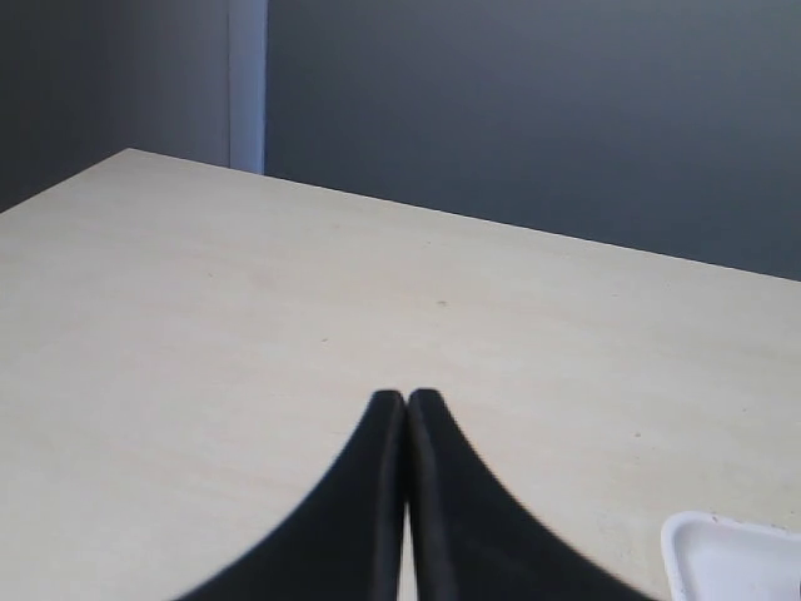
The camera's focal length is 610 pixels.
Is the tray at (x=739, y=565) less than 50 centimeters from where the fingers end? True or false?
true
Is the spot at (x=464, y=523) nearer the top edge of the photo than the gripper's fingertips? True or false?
false
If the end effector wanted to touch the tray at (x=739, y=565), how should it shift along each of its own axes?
right 18.3 centimeters, down 19.4 centimeters, forward 15.9 centimeters
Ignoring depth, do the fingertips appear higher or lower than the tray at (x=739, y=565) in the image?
higher
